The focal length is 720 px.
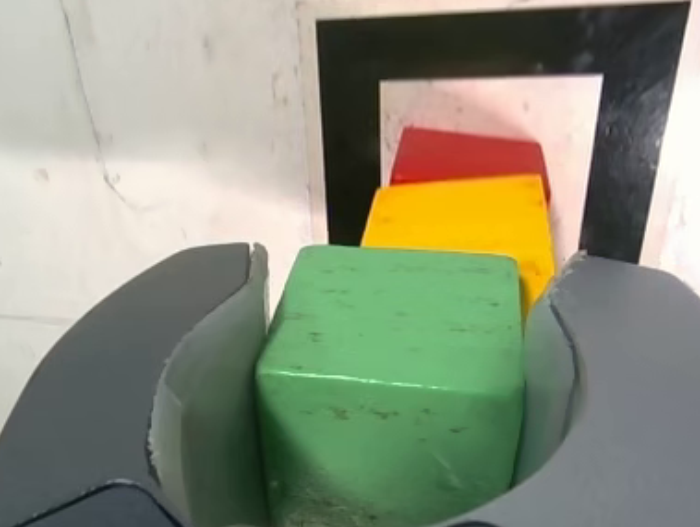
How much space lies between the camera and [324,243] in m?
0.248

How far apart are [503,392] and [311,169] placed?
0.486 feet

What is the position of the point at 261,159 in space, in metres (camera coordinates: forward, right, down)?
(0.237, -0.029, -0.034)

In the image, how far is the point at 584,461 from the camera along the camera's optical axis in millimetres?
69

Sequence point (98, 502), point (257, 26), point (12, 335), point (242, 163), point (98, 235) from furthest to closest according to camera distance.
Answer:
point (12, 335) → point (98, 235) → point (242, 163) → point (257, 26) → point (98, 502)

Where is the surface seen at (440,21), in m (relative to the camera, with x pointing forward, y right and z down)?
(0.210, 0.024, -0.067)

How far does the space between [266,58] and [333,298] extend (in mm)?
126

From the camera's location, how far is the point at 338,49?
0.713 feet

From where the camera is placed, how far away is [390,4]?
21.0 cm

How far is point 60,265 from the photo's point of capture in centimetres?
27.0

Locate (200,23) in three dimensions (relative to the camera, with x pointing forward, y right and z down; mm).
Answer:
(218, -45, -72)

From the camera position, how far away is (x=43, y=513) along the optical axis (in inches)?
2.68

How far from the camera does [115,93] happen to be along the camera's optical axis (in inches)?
9.16

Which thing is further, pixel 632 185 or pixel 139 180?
pixel 139 180

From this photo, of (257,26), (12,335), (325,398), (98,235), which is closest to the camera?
(325,398)

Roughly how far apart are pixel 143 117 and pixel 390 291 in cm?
14.9

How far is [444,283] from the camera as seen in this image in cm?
11.9

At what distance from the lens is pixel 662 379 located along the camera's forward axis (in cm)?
8.0

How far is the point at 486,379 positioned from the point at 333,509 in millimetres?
34

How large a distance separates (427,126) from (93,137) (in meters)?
0.112

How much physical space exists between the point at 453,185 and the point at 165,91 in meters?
0.103

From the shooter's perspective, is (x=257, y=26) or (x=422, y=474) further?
(x=257, y=26)

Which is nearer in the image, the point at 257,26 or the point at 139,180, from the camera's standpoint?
the point at 257,26
